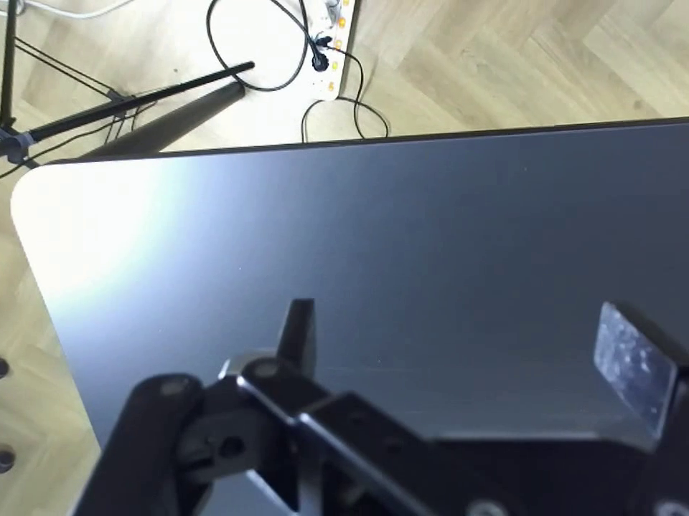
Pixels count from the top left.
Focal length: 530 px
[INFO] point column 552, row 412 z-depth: 56.7 cm.
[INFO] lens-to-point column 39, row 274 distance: 53.5 cm.
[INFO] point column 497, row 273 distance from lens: 49.8 cm.
